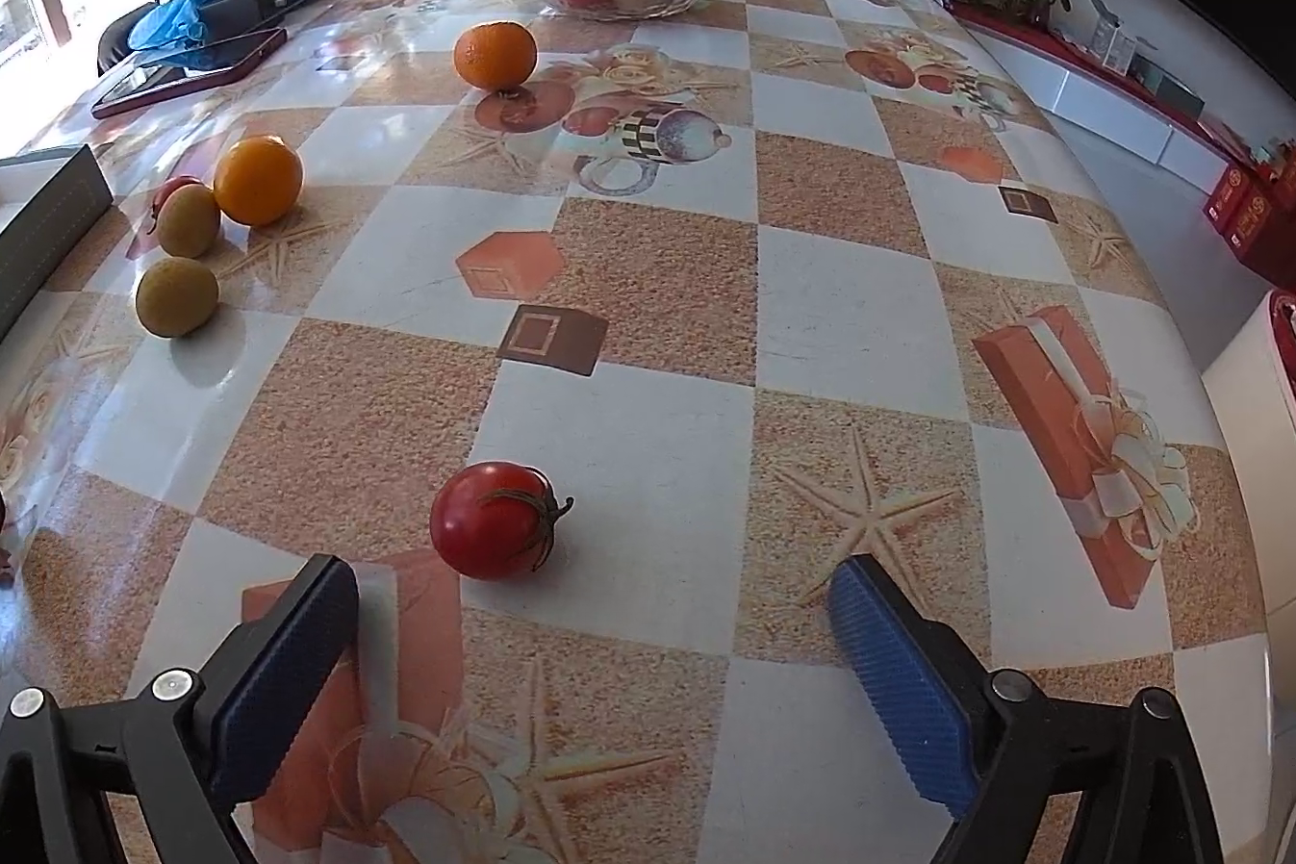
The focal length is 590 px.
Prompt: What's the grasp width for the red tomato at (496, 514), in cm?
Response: About 2.3 cm across.

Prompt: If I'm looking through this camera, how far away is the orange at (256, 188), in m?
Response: Close to 0.169 m.

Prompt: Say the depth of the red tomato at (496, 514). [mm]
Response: About 103 mm.

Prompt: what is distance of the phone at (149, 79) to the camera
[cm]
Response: Roughly 29.9 cm.

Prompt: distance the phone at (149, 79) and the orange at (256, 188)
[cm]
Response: About 29.5 cm, straight-line.

